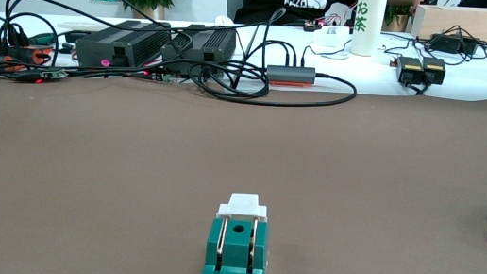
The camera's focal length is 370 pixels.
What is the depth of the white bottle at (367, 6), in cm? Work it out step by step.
Physical size ~ 6.9 cm
Endpoints: (357, 5), (384, 10)
Size in the image = sqrt((384 - 357)**2 + (10 - 5)**2) = 27 px
Distance from the camera = focal length * physical size / size in the image = 370 * 6.9 / 27 = 94.6 cm
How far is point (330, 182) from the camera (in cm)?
41.4
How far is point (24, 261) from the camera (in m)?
0.30
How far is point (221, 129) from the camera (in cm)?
51.9
